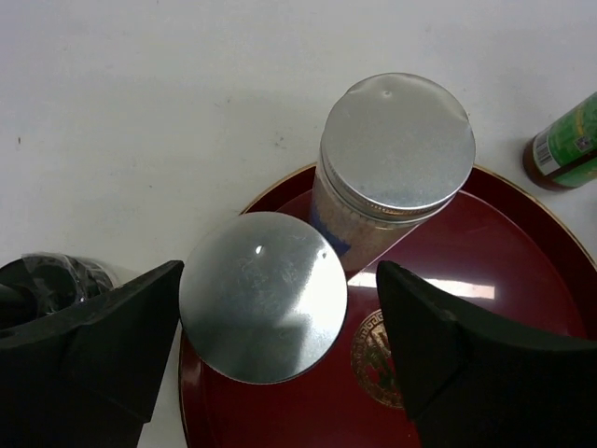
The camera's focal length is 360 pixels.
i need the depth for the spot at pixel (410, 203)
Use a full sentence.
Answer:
The distance from the camera to the spot at pixel (410, 203) is 5.2 inches.
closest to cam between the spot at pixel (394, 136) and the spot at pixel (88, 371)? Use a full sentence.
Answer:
Of the spot at pixel (394, 136) and the spot at pixel (88, 371), nearest the camera position is the spot at pixel (88, 371).
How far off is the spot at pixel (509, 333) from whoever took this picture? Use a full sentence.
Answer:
The spot at pixel (509, 333) appears at a camera distance of 2.9 inches.
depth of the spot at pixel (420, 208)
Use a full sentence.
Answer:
The picture puts the spot at pixel (420, 208) at a depth of 5.2 inches.
